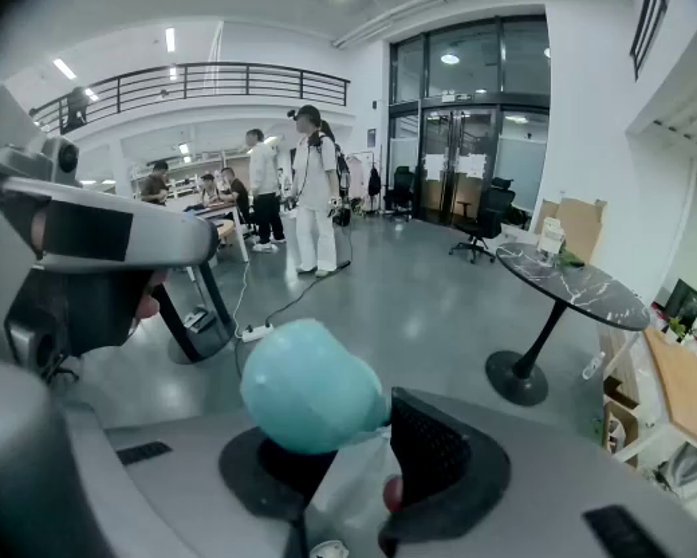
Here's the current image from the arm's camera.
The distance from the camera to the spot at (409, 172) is 395 centimeters.
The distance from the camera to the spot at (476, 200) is 326 centimeters.
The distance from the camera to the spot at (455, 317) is 147 centimeters.
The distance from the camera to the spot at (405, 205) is 435 centimeters.
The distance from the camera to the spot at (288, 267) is 235 centimeters.
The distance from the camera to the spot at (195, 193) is 212 centimeters.
